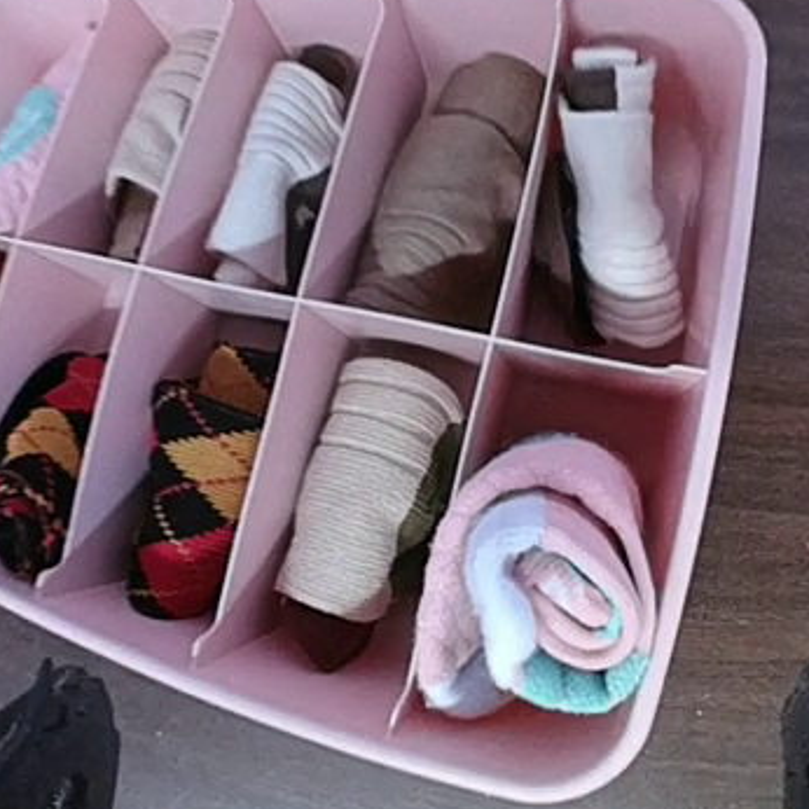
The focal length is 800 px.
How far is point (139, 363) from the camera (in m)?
0.251
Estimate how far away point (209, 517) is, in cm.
23.8
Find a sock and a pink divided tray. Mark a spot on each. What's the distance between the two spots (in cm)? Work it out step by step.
Sock: pixel (370, 487), depth ≈ 23.4 cm
Pink divided tray: pixel (412, 10), depth ≈ 26.3 cm
Offset across the image ≈ 15.7 cm
Depth offset = 26.3 - 23.4 = 2.9 cm
Distance = √(offset across the image² + depth offset²) = √(15.7² + 2.9²) = 16.0 cm
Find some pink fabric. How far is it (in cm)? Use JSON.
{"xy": [595, 510], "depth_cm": 18.2}
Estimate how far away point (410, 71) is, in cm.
27.9
